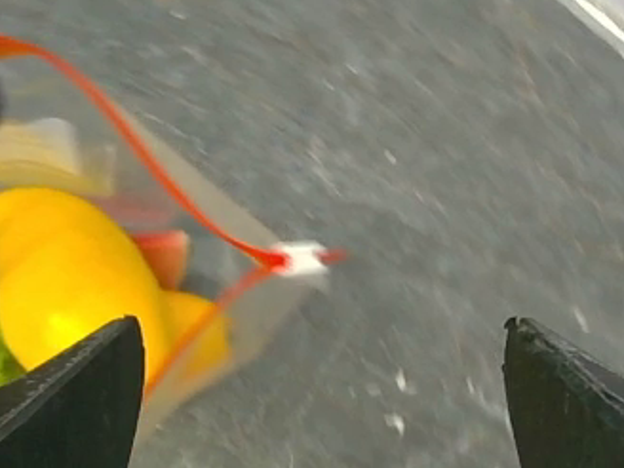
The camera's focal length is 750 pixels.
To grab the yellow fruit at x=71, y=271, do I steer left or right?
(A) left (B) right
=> A
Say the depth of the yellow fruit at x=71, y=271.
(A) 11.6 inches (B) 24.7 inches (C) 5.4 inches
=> A
